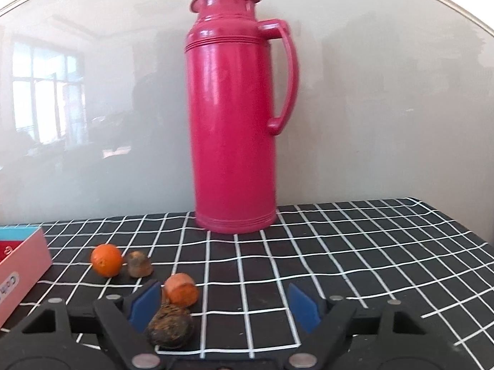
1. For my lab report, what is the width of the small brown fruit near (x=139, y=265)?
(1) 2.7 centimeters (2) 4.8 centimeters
(1) 2.7 centimeters
